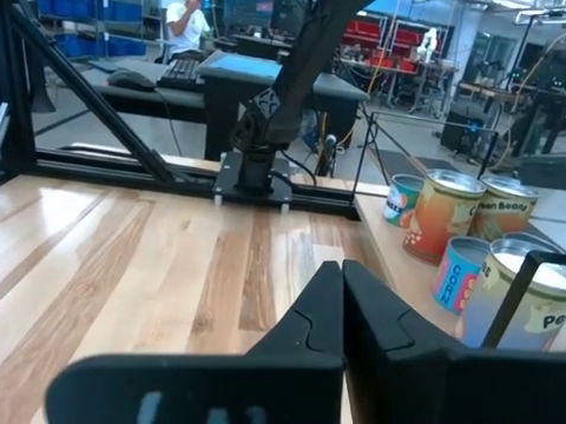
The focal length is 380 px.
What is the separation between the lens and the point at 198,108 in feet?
3.357

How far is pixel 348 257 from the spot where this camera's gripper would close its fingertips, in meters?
0.432

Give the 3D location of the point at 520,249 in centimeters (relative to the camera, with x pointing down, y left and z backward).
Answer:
(3.0, -18.9, -29.5)

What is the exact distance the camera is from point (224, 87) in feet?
3.273

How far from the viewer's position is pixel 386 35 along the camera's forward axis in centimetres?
390.4

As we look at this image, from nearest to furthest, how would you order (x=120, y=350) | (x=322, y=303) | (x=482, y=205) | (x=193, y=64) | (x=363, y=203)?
1. (x=322, y=303)
2. (x=120, y=350)
3. (x=482, y=205)
4. (x=363, y=203)
5. (x=193, y=64)

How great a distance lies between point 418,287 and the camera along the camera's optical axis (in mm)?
403

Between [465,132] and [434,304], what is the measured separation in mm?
4189

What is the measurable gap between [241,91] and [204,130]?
0.532 ft

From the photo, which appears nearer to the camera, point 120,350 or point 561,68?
point 120,350

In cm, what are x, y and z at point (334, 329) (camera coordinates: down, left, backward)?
(2.0, -0.9, -6.6)

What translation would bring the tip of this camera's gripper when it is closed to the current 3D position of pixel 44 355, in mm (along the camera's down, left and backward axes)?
(98, 211, -210)

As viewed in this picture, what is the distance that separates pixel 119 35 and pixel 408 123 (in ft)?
10.543

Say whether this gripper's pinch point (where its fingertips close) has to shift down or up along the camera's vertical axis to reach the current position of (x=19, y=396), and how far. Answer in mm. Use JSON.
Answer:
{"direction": "down", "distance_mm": 115}

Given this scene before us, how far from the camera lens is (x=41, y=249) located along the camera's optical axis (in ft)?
1.465

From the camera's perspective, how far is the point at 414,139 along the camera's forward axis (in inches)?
167.64

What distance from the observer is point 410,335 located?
63mm

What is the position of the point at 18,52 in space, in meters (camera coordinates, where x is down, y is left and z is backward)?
(-0.222, 0.368, -0.542)

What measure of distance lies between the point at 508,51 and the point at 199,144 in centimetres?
393.7

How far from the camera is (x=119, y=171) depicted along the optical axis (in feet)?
2.107

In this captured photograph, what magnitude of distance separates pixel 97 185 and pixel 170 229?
0.183 meters

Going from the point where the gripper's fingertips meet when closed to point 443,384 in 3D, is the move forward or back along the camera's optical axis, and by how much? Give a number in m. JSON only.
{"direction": "back", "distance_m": 0.067}

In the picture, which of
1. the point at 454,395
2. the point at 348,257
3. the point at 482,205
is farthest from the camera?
the point at 348,257

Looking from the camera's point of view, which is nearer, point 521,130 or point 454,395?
point 454,395

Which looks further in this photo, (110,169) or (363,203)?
(110,169)

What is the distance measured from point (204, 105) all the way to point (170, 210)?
53.1 cm

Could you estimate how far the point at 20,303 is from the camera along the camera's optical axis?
1.200ft
